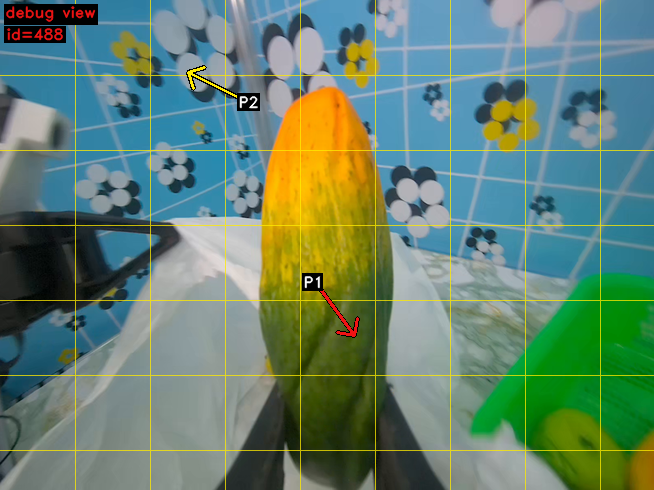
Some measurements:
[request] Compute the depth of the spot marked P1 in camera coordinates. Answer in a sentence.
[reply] The depth is 70 millimeters.
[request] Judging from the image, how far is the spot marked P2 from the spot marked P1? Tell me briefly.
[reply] Straight line: 786 millimeters.
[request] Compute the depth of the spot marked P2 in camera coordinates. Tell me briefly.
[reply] 646 millimeters from the camera.
